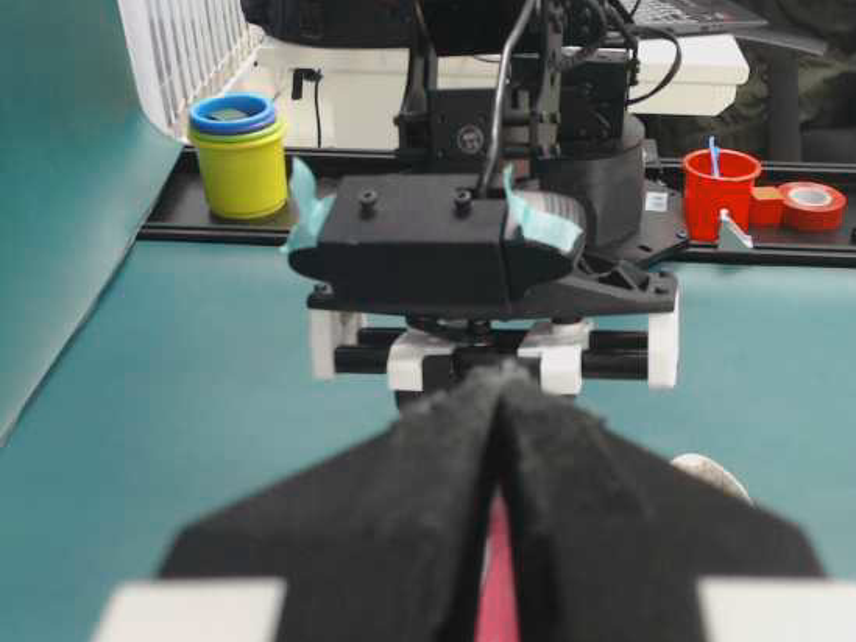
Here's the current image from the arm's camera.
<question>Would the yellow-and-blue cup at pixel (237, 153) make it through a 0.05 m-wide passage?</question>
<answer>No.</answer>
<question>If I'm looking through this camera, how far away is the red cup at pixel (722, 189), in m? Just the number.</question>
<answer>0.800</answer>
